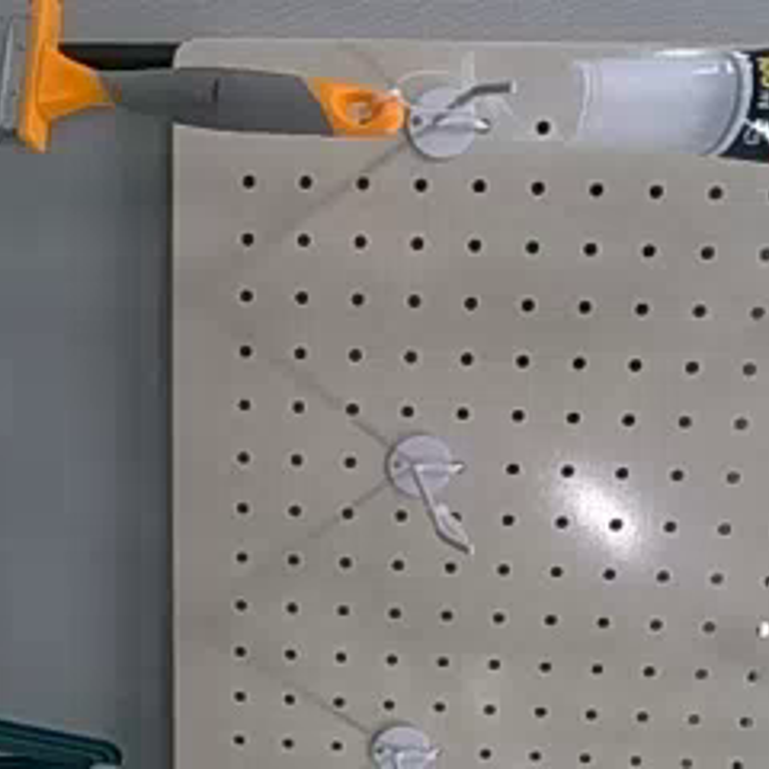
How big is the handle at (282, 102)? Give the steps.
Physical size ~ 11.4 cm
Opposite edges: (106, 92), (403, 110)
Size in pixels = sqrt((403 - 106)**2 + (110 - 92)**2) = 298 px
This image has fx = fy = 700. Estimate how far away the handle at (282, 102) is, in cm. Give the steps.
Depth = focal length * physical size / size in pixels = 700 * 11.4 / 298 = 26.8 cm
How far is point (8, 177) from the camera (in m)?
0.390
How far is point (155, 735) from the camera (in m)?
0.454
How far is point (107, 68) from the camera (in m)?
0.351
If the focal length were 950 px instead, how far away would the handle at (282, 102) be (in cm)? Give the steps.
Depth = focal length * physical size / size in pixels = 950 * 11.4 / 298 = 36.3 cm
